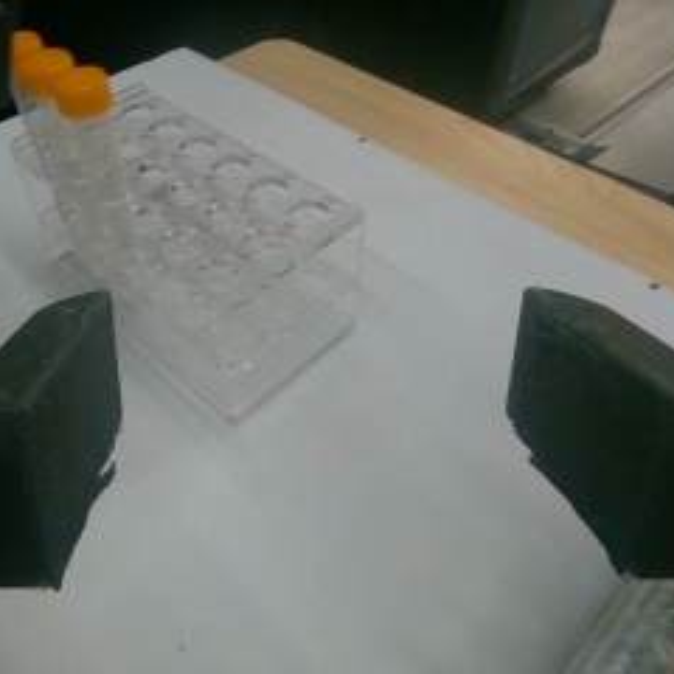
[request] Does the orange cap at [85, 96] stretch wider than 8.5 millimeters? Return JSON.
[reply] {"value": true}
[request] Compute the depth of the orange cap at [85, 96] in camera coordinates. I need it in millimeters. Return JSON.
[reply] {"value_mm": 221}
